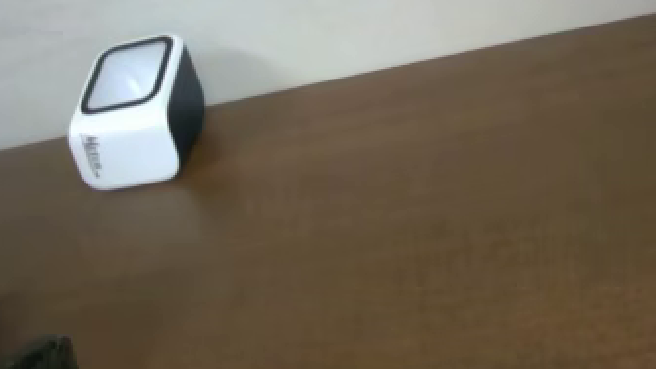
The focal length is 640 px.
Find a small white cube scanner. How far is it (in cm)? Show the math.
Pixel: (136, 126)
Opposite edges: (69, 130), (203, 97)
Size in pixels = sqrt((203 - 69)^2 + (130 - 97)^2) = 138 px
Actual size: about 11.9 cm
Distance from the camera = focal length * actual size / size in pixels = 640 * 11.9 / 138 = 55.2 cm
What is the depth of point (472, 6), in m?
0.598
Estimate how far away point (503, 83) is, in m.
0.543
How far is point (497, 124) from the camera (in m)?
0.486
